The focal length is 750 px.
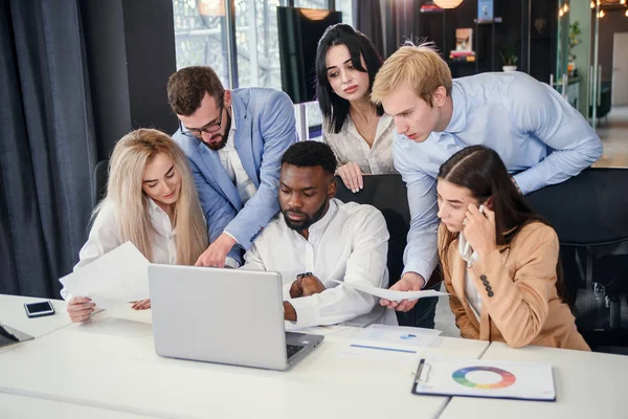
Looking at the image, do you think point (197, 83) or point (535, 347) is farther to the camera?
point (197, 83)

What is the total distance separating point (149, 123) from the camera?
3402mm

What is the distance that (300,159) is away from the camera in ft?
7.91

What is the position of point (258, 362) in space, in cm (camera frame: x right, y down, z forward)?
(-13, 35, 173)

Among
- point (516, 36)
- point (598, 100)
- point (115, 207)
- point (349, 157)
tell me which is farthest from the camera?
point (598, 100)

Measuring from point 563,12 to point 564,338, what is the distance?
7.90m

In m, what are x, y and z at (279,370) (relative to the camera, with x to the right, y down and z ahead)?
(-0.08, 0.37, 1.72)

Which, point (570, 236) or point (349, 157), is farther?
point (349, 157)

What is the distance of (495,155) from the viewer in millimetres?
2018

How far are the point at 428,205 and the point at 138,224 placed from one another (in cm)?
94

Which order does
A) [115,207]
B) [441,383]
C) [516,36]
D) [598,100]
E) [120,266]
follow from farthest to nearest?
[598,100]
[516,36]
[115,207]
[120,266]
[441,383]

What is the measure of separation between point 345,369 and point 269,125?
1.21 meters

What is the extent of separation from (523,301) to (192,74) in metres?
1.27

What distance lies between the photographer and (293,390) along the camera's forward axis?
162 centimetres

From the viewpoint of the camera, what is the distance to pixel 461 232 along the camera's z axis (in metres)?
2.04

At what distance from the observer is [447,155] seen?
2.41 meters

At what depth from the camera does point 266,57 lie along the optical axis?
19.0ft

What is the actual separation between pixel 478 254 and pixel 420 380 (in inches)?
16.6

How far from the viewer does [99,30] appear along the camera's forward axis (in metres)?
3.29

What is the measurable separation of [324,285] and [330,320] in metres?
0.31

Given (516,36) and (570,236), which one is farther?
(516,36)

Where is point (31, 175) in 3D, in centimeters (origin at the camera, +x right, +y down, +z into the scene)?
(-128, -15, 341)

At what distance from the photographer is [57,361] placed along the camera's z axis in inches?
74.5
